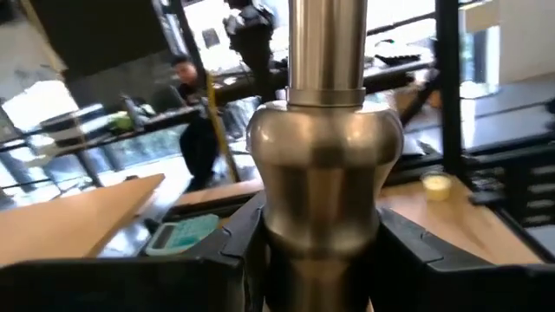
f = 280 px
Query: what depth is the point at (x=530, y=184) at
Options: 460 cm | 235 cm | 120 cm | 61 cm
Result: 61 cm
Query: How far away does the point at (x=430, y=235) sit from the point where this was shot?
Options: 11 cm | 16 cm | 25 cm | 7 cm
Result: 7 cm
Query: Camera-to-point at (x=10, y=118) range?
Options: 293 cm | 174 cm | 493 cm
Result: 293 cm
